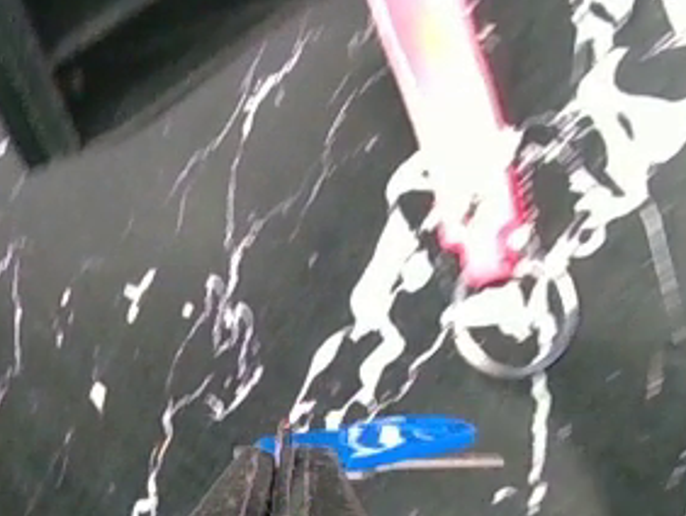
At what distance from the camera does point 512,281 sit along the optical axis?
224 millimetres

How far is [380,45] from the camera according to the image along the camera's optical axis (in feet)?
0.826

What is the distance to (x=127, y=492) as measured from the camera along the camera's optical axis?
278 millimetres

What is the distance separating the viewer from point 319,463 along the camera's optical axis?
129 millimetres

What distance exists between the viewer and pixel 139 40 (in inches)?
6.62

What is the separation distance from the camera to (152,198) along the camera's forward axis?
28.7cm

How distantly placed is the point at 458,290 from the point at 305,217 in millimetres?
49

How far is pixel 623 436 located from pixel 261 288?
0.344 feet

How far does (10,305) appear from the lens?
1.032 feet

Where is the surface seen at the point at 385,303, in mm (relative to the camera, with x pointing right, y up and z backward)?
(11, -12, -241)

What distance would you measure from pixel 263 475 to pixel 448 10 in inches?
5.91

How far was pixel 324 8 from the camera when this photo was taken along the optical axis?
26.2 centimetres

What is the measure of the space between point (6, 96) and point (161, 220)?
5.46 inches

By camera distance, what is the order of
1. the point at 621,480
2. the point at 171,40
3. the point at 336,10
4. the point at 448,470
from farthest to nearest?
the point at 336,10 → the point at 448,470 → the point at 621,480 → the point at 171,40

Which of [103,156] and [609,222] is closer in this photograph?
[609,222]

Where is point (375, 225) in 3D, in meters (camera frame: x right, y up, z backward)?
(0.008, 0.008, -0.245)

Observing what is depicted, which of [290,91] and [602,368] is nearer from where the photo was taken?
[602,368]

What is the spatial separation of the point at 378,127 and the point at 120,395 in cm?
11.2

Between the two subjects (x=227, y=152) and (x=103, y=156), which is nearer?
(x=227, y=152)

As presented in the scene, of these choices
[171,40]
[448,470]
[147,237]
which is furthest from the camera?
[147,237]

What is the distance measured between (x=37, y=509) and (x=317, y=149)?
147 millimetres

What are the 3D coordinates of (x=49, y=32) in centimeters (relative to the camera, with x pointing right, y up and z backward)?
(-4.4, 3.3, -14.6)

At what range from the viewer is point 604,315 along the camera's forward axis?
212mm
